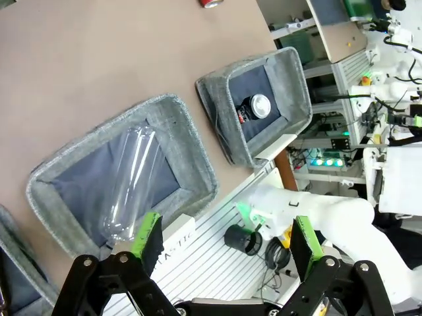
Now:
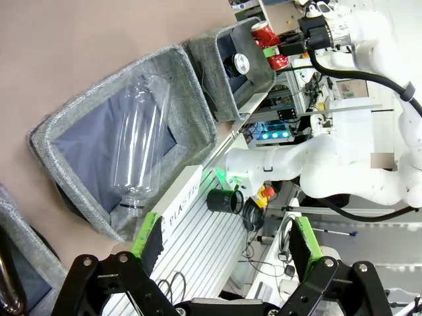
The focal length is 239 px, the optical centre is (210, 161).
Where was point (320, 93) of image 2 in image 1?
[378, 123]
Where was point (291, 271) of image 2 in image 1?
hidden
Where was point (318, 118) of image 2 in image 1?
[371, 151]
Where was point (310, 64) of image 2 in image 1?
[368, 93]
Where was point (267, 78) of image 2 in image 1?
[302, 116]
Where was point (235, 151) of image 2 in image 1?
[264, 187]
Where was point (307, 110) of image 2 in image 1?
[362, 141]
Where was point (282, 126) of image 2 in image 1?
[337, 154]
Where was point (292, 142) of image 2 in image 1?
[345, 172]
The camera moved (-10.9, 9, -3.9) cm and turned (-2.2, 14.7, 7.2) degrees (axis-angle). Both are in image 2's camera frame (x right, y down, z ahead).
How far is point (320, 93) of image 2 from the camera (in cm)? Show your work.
In image 1: (378, 123)
Lens distortion: too large to triangulate
Estimated depth ≈ 196.5 cm
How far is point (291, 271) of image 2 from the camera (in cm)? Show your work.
In image 1: hidden, so can't triangulate
Estimated depth ≈ 104.7 cm
